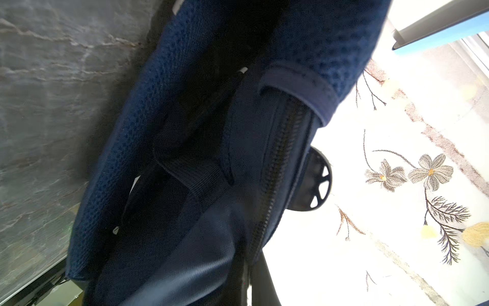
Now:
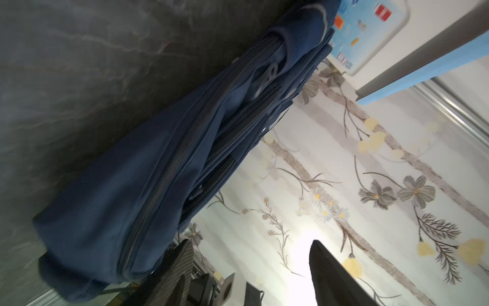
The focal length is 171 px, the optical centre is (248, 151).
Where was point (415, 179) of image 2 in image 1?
[432, 158]
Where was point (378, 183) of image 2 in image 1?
[388, 163]
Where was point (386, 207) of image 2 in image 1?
[393, 189]
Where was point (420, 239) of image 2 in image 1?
[425, 223]
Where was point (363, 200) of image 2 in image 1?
[368, 181]
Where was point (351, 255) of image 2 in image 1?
[347, 239]
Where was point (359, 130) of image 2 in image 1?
[374, 96]
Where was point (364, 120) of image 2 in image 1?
[382, 83]
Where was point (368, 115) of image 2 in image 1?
[388, 76]
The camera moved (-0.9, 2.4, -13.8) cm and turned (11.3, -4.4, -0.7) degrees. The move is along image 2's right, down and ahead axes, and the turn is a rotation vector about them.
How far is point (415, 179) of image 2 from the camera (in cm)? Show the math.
Same point in image 1: (432, 158)
Lens distortion: small
Corrected for the turn = (432, 158) rotated by (-11.3, 4.4, 0.7) degrees = (469, 198)
Parallax in x = 469 - 415 = 54 px
Pixels from centre = 469 - 248 = 221 px
Depth = (focal length · move right - pixels from centre · move ahead) / parallax = (171 · (-0.9) - 221 · (-13.8)) / 54 = (-153.9 - (-3049.8)) / 54 = 2895.9 / 54 = 53.6 cm
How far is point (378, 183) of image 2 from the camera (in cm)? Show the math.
Same point in image 1: (388, 163)
Lens distortion: small
Corrected for the turn = (388, 163) rotated by (-11.3, 4.4, 0.7) degrees = (417, 202)
Parallax in x = 417 - 378 = 39 px
Pixels from centre = 417 - 248 = 169 px
Depth = (focal length · move right - pixels from centre · move ahead) / parallax = (171 · (-0.9) - 169 · (-13.8)) / 39 = (-153.9 - (-2332.2)) / 39 = 2178.3 / 39 = 55.9 cm
